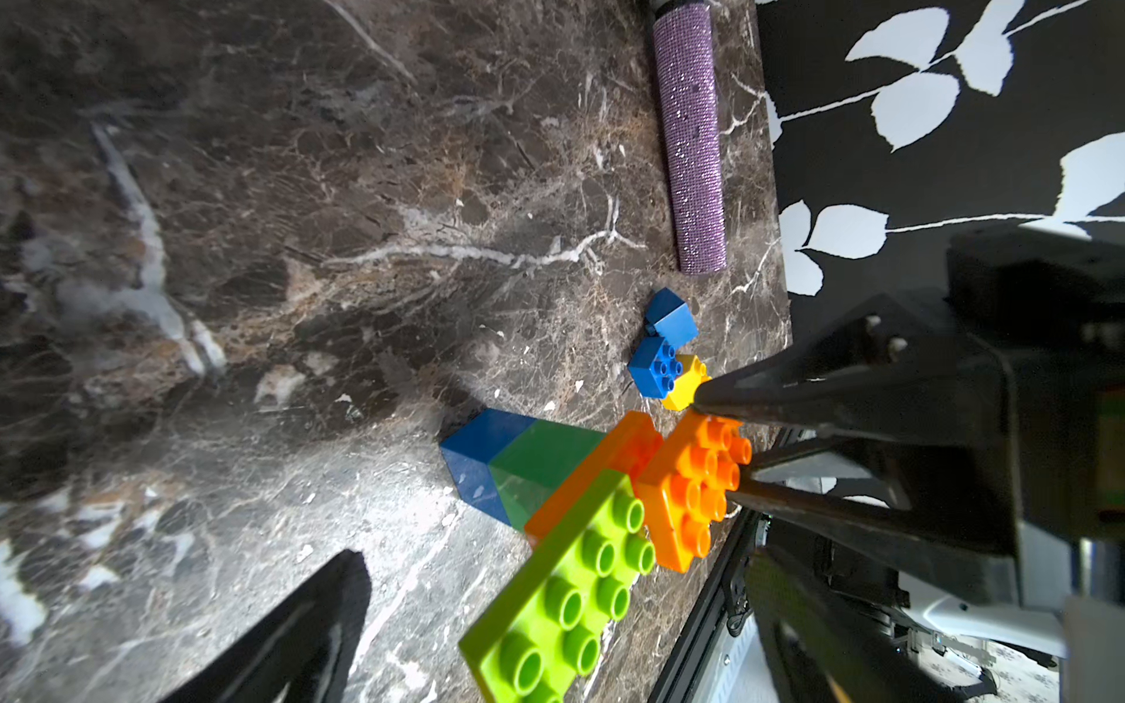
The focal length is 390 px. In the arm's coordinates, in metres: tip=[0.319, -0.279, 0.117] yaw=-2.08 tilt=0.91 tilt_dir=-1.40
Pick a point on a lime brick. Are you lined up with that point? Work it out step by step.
Lime brick: at (567, 596)
Going straight down, the gripper lands at: (381, 478)
Error right in the image ~ 0.007 m
Error up in the image ~ -0.010 m
Image right, in the arm's axes = (cos(yaw), sin(yaw)) = (cos(-2.08), sin(-2.08)) = (-0.487, -0.873)
Image up, in the arm's axes = (-sin(yaw), cos(yaw)) = (0.873, -0.487)
Move = error right * image right + error up * image up = 0.007 * (-0.487, -0.873) + (-0.010) * (0.873, -0.487) = (-0.012, -0.001) m
New position = tip + move = (0.319, -0.279) + (-0.012, -0.001) = (0.307, -0.280) m
Length of the move = sqrt((-0.012)**2 + (-0.001)**2) = 0.012 m
Lined up (within 0.02 m)? 0.012 < 0.02, so yes
